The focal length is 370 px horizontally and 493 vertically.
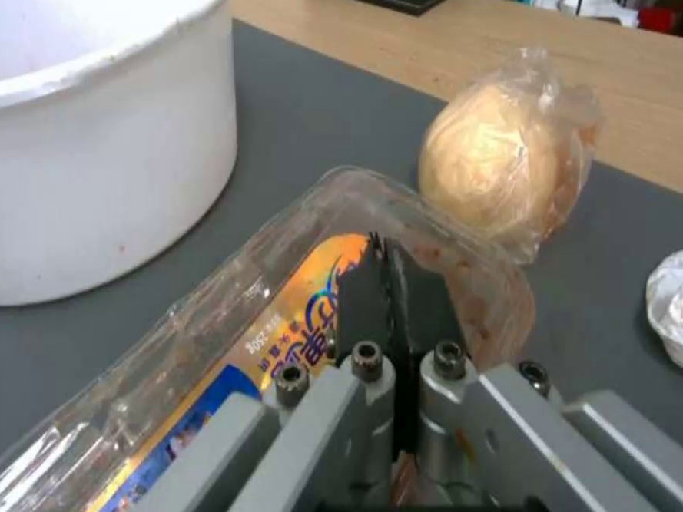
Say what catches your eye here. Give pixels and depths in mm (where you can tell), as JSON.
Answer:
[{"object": "tray", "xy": [213, 325]}, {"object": "cup", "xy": [113, 170], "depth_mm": 177}]

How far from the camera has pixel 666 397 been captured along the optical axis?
15.3 centimetres

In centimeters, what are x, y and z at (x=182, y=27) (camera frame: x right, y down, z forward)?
(-7.4, -8.0, 17.5)

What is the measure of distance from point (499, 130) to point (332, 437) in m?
0.162

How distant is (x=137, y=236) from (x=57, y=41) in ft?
0.586

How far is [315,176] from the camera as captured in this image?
26.1 cm

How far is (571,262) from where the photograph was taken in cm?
20.1

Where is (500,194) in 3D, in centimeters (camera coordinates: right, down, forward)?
(8.0, -2.3, 18.7)

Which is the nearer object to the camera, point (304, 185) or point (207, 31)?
point (207, 31)

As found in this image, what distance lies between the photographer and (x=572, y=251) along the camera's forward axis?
20.7 centimetres

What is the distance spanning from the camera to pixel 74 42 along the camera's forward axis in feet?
0.965

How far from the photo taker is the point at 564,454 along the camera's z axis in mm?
61

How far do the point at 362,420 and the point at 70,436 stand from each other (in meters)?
0.145

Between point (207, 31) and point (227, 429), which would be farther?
point (207, 31)

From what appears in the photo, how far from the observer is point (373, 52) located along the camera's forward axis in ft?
1.296

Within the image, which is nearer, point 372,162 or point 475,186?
point 475,186

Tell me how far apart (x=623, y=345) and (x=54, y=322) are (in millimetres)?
283

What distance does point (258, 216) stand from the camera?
0.239m
